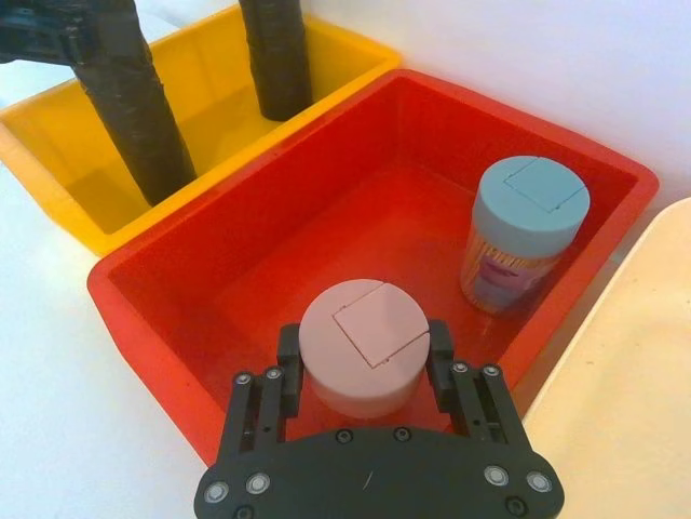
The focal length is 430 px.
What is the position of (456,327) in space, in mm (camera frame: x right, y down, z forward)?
(62, 39, 241)

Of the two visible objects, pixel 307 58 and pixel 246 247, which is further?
pixel 307 58

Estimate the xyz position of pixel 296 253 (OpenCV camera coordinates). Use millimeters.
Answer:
(-34, -4, 282)

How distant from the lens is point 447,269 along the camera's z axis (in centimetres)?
26.6

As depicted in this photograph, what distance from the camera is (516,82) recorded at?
10.37 inches

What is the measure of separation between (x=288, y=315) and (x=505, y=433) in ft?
0.509

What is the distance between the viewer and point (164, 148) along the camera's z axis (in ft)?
0.923

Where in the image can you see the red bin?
(152, 314)

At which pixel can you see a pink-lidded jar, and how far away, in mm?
(362,362), 155 mm

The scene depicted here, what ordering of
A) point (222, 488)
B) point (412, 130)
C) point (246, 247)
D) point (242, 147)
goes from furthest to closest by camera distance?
point (242, 147) > point (412, 130) > point (246, 247) > point (222, 488)

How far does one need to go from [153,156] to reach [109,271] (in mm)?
109

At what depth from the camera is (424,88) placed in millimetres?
279

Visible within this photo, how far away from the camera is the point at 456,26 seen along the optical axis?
0.883 feet

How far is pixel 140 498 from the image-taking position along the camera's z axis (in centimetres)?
21.1

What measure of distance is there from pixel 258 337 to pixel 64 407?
117 mm

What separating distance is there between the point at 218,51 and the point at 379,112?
0.571 feet

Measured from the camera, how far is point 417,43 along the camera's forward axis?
0.972ft

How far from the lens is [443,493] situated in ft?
0.317

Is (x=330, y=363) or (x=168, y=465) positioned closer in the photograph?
(x=330, y=363)
